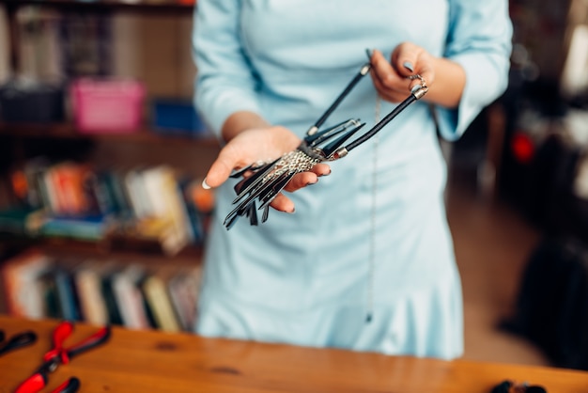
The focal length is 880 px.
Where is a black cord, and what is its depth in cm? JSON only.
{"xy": [381, 122], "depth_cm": 132.0}
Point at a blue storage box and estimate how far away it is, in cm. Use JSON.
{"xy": [177, 117], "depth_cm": 277.4}
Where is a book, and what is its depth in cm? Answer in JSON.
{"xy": [77, 227], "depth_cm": 281.1}
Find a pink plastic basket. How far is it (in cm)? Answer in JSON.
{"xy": [107, 105], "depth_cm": 280.5}
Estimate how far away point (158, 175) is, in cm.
282.5
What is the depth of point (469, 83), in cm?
155.0
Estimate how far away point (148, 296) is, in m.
2.79
